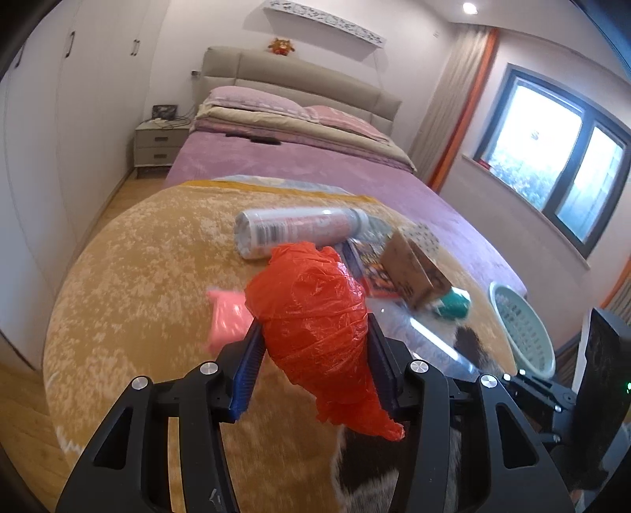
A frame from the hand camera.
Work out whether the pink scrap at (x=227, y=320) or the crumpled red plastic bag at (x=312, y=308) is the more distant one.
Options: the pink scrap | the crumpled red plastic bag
the pink scrap
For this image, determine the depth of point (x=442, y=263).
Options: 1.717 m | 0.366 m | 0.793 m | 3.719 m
0.366 m
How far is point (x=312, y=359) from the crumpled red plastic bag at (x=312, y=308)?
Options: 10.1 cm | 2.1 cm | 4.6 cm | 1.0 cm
2.1 cm
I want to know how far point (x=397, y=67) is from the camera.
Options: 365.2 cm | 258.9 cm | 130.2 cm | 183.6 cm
183.6 cm
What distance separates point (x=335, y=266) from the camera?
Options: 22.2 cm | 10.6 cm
10.6 cm
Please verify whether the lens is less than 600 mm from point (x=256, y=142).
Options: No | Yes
No
